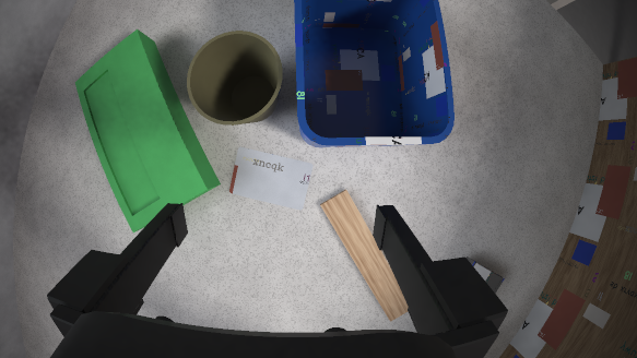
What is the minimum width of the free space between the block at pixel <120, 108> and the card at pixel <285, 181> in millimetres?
12 mm

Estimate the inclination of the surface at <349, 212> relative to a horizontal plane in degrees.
0 deg

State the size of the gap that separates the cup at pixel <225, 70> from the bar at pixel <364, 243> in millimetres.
111 mm

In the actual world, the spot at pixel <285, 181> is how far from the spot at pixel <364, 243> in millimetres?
115 mm

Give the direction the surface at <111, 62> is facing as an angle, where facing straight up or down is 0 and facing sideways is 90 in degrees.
0 deg

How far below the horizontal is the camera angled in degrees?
83 deg

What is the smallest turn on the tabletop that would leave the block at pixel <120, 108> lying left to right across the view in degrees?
62 deg

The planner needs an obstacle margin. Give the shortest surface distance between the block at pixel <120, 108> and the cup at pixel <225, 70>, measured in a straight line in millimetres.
46 mm

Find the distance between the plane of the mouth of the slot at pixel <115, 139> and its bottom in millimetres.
4 mm

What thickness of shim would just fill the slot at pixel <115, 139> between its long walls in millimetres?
46 mm

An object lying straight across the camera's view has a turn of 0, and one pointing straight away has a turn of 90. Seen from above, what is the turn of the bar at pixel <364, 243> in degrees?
60 deg

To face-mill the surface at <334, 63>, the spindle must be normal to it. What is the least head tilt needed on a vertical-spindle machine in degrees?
0 deg

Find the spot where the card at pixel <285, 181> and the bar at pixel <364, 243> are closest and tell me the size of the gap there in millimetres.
18 mm

